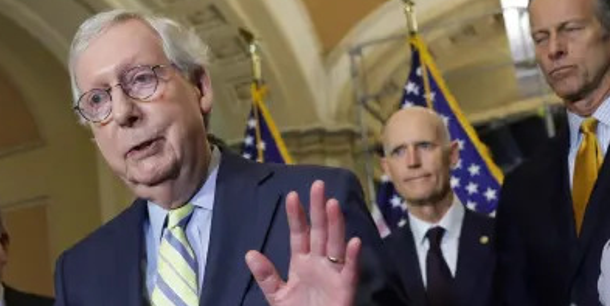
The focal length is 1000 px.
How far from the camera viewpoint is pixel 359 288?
1.44 meters

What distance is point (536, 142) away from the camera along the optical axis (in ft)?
35.1

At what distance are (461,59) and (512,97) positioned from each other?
0.79 metres

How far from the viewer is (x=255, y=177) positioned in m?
1.57

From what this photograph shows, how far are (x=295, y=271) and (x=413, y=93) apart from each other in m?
4.98

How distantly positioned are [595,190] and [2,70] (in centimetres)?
716

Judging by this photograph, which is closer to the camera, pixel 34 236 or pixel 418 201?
pixel 418 201

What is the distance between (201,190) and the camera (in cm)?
160

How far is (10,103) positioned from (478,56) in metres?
4.77

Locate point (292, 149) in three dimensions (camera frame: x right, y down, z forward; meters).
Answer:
(-0.11, -0.03, 9.08)

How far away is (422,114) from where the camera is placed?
127 inches

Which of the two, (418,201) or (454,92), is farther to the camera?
(454,92)

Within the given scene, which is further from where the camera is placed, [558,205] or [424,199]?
[424,199]

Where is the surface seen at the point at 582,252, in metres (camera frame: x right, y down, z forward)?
(0.55, 0.20, 1.98)

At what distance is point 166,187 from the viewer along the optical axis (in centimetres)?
157

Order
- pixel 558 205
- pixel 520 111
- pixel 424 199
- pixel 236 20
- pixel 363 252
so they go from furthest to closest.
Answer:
pixel 520 111 > pixel 236 20 > pixel 424 199 > pixel 558 205 > pixel 363 252

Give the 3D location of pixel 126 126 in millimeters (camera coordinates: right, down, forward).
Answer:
(-273, -40, 1551)

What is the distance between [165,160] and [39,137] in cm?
751

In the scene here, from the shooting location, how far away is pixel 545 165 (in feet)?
7.30

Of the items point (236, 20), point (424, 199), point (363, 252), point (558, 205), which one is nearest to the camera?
point (363, 252)

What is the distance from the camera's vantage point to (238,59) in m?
8.62

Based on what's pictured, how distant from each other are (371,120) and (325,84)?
1.05 m

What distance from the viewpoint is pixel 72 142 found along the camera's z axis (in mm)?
8557
